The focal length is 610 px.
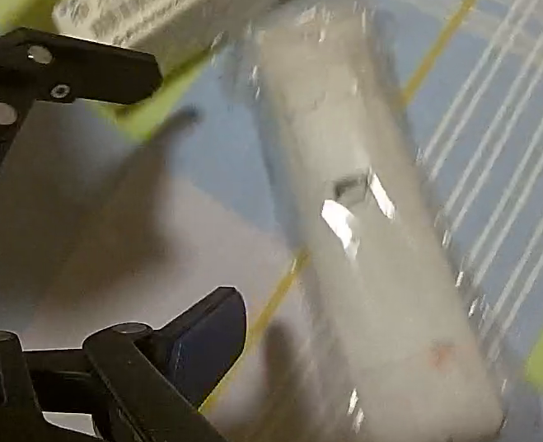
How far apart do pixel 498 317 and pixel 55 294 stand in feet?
0.479

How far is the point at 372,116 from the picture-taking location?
187mm

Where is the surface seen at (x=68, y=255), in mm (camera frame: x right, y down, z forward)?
(-72, 13, 210)

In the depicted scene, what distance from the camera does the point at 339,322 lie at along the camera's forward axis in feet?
0.580

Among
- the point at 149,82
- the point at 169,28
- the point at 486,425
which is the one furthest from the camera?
the point at 169,28

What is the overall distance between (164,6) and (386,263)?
11.2cm

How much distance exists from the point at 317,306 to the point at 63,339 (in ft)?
0.291

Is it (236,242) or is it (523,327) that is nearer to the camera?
(523,327)

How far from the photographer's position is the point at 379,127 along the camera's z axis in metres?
0.186

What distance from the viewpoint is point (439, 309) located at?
169mm

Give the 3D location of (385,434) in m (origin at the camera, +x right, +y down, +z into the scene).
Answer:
(0.030, 0.061, 0.165)

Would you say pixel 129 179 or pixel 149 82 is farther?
pixel 129 179

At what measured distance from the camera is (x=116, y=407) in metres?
0.078

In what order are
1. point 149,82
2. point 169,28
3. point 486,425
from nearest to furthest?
1. point 486,425
2. point 149,82
3. point 169,28

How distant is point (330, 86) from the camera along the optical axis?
0.631 ft

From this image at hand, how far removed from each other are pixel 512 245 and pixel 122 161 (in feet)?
0.438

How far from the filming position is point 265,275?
0.627 ft

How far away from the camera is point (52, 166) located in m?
0.221

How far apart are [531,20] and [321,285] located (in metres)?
0.117

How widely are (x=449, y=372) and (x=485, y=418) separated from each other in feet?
0.055

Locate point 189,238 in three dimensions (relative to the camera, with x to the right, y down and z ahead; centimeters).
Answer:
(-2.7, 0.6, 20.0)

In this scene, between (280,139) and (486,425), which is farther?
(280,139)

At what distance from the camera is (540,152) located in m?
0.182
